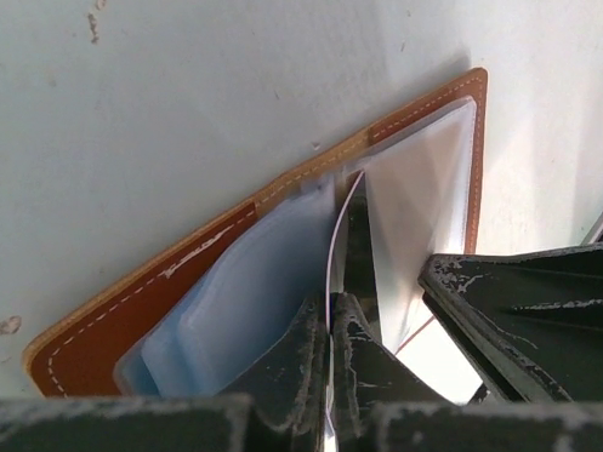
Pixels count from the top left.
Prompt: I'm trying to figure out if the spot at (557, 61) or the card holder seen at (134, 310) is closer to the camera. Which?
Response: the card holder seen at (134, 310)

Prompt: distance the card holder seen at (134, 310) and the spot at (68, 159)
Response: 3.6 cm

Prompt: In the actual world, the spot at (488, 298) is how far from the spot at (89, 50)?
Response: 13.2 cm

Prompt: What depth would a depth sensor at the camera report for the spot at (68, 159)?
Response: 9.6 cm

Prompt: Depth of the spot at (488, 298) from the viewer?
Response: 16.4 cm

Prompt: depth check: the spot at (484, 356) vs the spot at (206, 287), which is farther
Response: the spot at (484, 356)

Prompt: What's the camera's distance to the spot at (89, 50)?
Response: 9.2 cm

